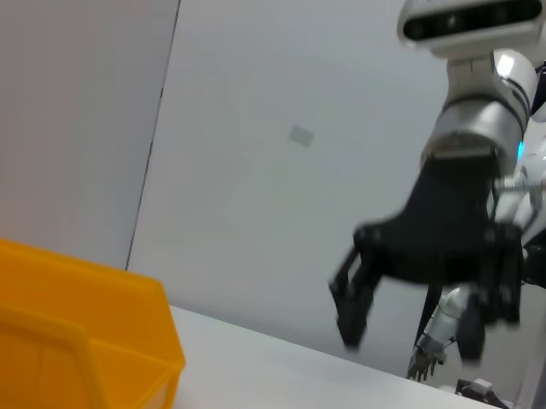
Question: How far apart, point to point, are the spot at x=89, y=282 and the spot at x=206, y=82 (inches)? Roughly is fine. Return JSON.
Answer: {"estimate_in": 16}

Question: what depth is the spot at x=89, y=282 at
(Unit: inches) Roughly is fine. Return JSON.
Answer: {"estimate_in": 20}

Question: Is the spot at x=328, y=182 less than 13in away from where the picture was taken? Return JSON.
Answer: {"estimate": false}

Question: Seen from the camera, which is farther off, the spot at x=456, y=303 or the spot at x=206, y=82? Return JSON.
Answer: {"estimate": "spot at x=456, y=303"}

Question: how far is the spot at x=328, y=182 from the spot at x=456, y=303 in real life
(Unit: inches) Roughly is fine. Return JSON.
Answer: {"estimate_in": 45}

Question: Is the camera more than 10in away from the spot at x=96, y=25? Return JSON.
Answer: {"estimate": true}

